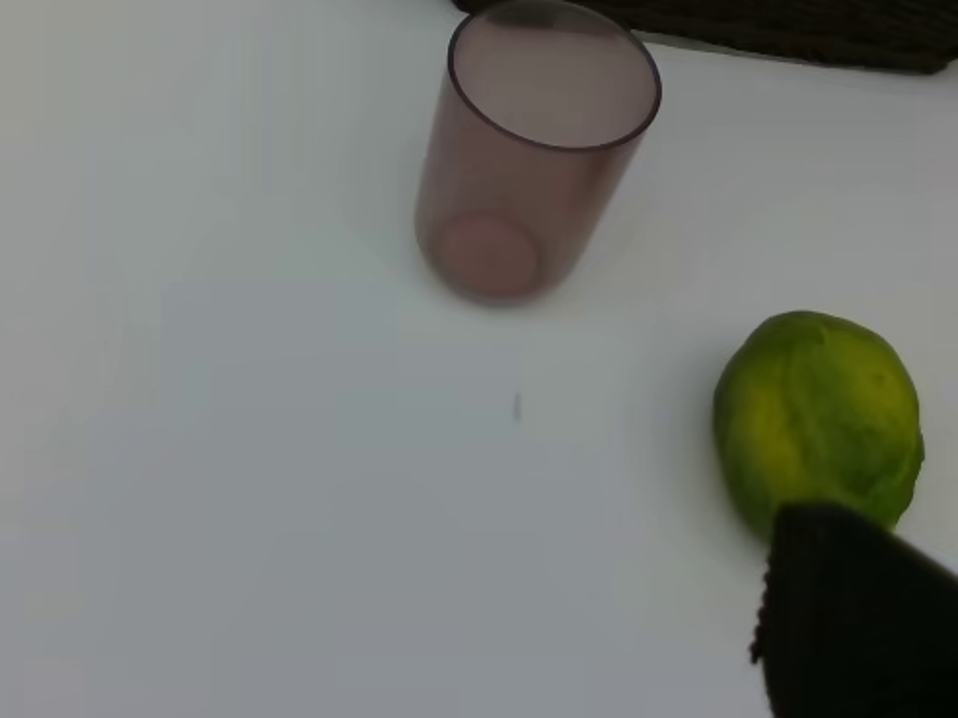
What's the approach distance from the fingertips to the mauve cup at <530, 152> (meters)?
About 0.237 meters
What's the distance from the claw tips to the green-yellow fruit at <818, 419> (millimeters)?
About 275 millimeters
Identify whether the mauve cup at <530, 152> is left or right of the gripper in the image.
Right
